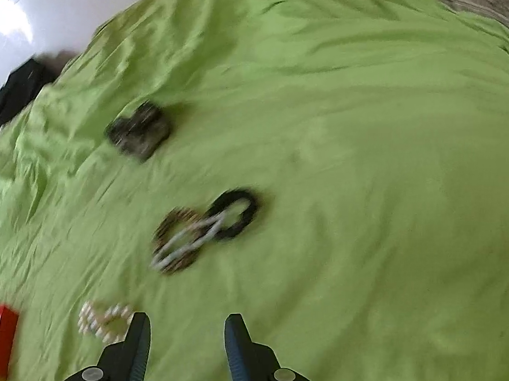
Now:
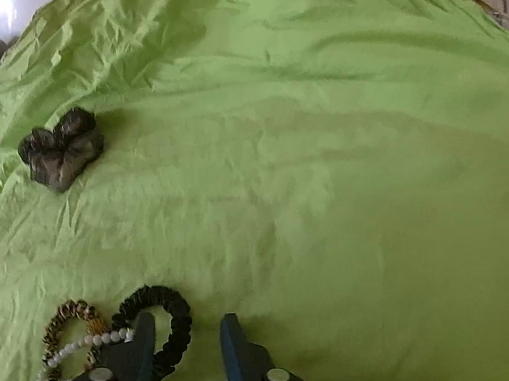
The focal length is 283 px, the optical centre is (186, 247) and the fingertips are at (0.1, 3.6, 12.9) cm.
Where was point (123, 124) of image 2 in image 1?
[185, 112]
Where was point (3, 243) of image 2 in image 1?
[93, 201]
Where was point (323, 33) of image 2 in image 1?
[317, 41]
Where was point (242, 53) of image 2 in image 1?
[264, 59]
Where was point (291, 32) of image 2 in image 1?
[295, 42]
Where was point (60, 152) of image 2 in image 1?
[142, 131]
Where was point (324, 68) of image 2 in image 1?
[320, 64]
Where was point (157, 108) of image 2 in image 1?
[209, 99]
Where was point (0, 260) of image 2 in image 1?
[95, 211]
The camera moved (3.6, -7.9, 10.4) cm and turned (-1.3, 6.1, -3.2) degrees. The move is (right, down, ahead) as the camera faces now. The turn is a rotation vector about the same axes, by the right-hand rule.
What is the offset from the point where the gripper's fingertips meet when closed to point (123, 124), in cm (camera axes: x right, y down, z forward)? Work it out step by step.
Match in image 1: (185, 112)
Lens distortion: too large to triangulate
Depth ≈ 27.5 cm
Right of the camera ≈ -6.7 cm
Down from the camera ≈ -13.1 cm
Offset = (right, down, depth) − fingertips = (-6.7, -13.1, 27.5) − (0.1, 3.6, 12.9) = (-6.8, -16.7, 14.6) cm
Between the fingers? no
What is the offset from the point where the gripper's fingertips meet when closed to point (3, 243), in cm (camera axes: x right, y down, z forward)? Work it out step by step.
Match in image 1: (93, 201)
Lens distortion: too large to triangulate
Depth ≈ 28.4 cm
Right of the camera ≈ -21.5 cm
Down from the camera ≈ -0.6 cm
Offset = (right, down, depth) − fingertips = (-21.5, -0.6, 28.4) − (0.1, 3.6, 12.9) = (-21.6, -4.2, 15.5) cm
Between the fingers? no
